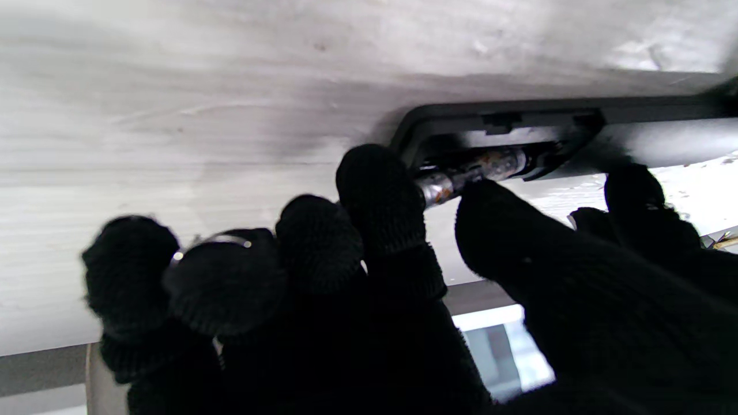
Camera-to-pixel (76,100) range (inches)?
2.4 inches
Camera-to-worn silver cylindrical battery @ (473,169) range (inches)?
3.5 inches
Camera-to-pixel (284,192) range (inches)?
4.5 inches
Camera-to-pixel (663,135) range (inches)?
4.2 inches
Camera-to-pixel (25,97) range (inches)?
2.3 inches
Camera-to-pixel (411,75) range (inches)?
2.9 inches
